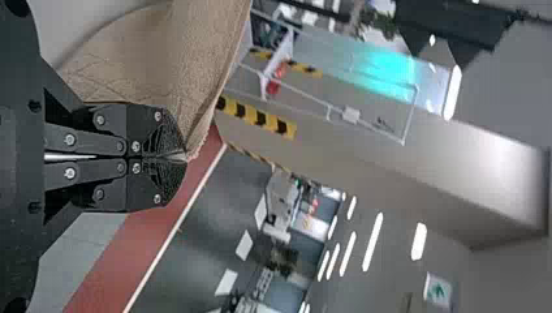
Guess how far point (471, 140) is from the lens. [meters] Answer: 2.230 m.
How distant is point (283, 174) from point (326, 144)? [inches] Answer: 199.7 in.
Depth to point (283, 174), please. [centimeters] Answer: 724.5 cm.
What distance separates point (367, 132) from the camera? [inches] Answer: 87.0 in.
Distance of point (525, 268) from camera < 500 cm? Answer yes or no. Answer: Yes.
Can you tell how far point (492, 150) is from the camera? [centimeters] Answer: 218.8 cm.
